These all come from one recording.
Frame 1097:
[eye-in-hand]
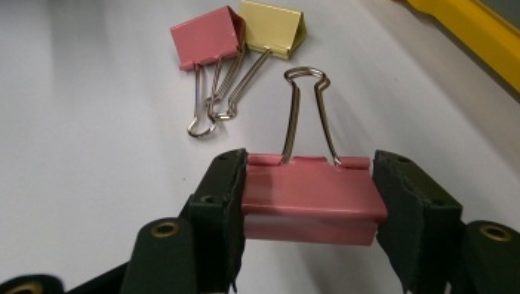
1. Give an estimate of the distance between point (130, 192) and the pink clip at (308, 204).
4.9 inches
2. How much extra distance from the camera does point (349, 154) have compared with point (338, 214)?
3.2 inches
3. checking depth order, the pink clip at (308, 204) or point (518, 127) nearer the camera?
the pink clip at (308, 204)
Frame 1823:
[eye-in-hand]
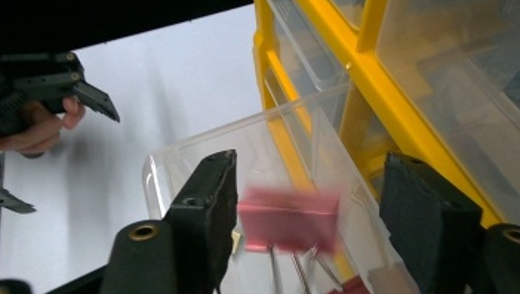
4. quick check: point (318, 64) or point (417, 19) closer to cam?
point (417, 19)
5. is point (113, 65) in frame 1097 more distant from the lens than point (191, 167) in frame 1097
yes
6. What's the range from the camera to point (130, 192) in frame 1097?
6.8 inches
